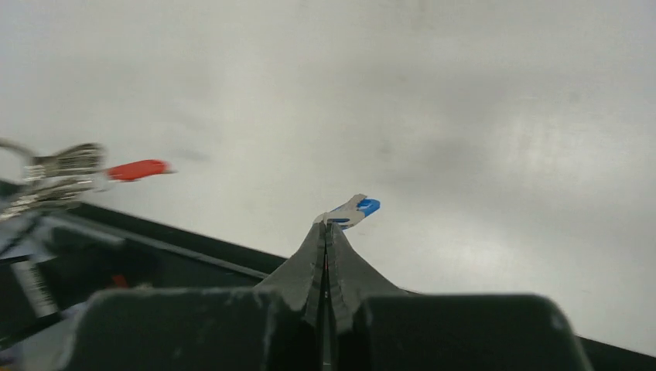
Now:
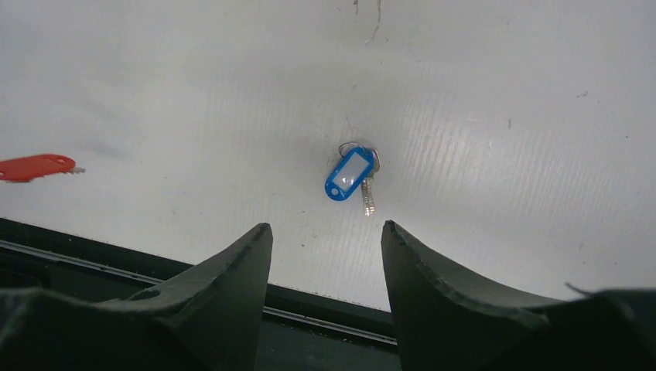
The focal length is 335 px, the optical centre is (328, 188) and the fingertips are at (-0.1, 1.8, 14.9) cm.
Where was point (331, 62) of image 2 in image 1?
[377, 56]
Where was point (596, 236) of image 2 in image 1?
out of view
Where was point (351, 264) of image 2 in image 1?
[409, 252]
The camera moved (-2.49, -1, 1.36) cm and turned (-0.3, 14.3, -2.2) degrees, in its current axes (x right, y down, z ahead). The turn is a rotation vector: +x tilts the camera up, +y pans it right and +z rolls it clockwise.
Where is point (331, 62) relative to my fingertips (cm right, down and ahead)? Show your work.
Same point in image 1: (377, 56)
Lens distortion: small
Without the rotation = (377, 56) rotated by (0.3, -14.3, 2.2) degrees = (298, 55)
Disparity in x = 298 - 331 = -33 px
Pixels from centre = 298 - 328 = -30 px
Depth = (focal length × move right - pixels from centre × move ahead) / disparity = (335 × (-2.49) - (-30) × 1.36) / (-33) = (-834.15 - (-40.8)) / (-33) = -793.35 / (-33) = 24.0 cm
Right of the camera = (x - centre x) × depth / focal length = (331 - 328) × 24.0 / 335 = 0.2 cm
Down from the camera = (y - centre y) × depth / focal length = (62 - 188) × 24.0 / 335 = -9.0 cm
From the fingertips = (right, down, depth) - fingertips = (0.2, -9.0, 24.0) - (-0.1, 1.8, 14.9) = (0.3, -10.8, 9.1) cm
Between the fingers? no
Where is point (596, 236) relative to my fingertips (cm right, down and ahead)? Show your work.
Same point in image 1: out of view, so can't triangulate
Estimated depth ≈ 24.9 cm
Right of the camera ≈ 20.2 cm
Down from the camera ≈ 3.7 cm
From the fingertips = (right, down, depth) - fingertips = (20.2, 3.7, 24.9) - (-0.1, 1.8, 14.9) = (20.3, 1.9, 10.0) cm
Between the fingers? no
